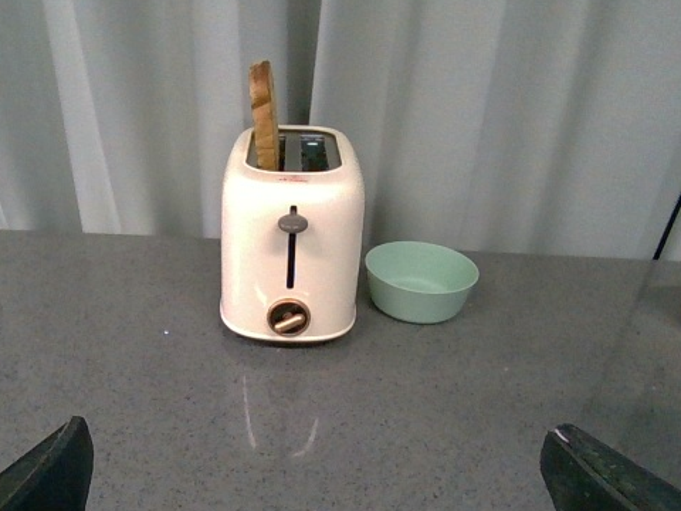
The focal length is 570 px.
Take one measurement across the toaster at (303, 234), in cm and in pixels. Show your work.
Real size ≈ 12.3 cm
Opposite edges: (221, 233), (360, 235)
Apparent size = √((360 - 221)² + (235 - 233)²) = 139 px
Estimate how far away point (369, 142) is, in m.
0.700
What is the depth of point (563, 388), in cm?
51.0
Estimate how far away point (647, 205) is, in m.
0.704
